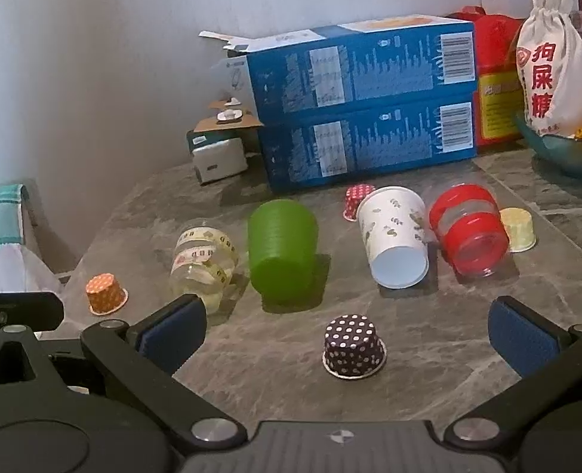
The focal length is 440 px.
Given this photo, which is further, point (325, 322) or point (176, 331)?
point (325, 322)

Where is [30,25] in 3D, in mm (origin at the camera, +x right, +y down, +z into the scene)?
(-541, -399, 711)

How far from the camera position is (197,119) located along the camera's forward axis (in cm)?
83.0

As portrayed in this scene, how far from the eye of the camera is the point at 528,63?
46.8cm

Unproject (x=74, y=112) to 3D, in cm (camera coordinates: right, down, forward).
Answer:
(-44.5, -23.6, 80.3)

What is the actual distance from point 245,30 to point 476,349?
0.682 meters

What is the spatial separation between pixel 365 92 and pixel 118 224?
16.58 inches

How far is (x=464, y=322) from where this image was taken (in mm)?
341

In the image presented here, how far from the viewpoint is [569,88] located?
437 millimetres

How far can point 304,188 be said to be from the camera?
0.636 metres

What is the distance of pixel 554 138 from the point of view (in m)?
0.439

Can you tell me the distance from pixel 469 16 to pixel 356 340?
0.606m

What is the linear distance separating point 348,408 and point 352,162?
0.394 metres

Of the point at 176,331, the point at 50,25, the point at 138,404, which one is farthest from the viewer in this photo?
the point at 50,25

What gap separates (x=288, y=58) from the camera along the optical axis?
1.760 feet

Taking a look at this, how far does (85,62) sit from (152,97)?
0.528 feet

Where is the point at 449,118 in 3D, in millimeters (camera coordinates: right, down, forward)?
(223, -165, 585)

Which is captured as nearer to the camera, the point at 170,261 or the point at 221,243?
the point at 221,243

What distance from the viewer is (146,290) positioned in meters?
0.485

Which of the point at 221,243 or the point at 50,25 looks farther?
the point at 50,25

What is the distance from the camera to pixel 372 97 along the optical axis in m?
0.567

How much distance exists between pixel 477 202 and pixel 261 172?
1.372 feet

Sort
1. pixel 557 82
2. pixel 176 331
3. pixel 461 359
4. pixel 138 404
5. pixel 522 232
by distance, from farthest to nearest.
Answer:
1. pixel 557 82
2. pixel 522 232
3. pixel 461 359
4. pixel 176 331
5. pixel 138 404
